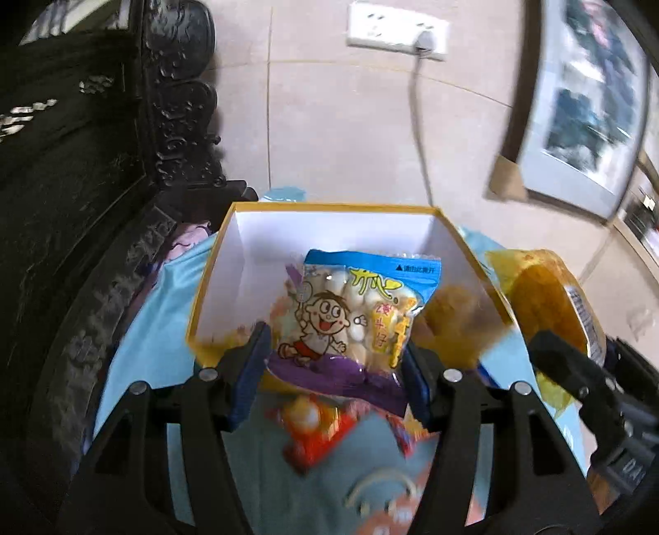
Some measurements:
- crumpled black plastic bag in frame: no
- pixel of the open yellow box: 247,247
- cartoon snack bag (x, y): 354,317
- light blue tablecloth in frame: yes
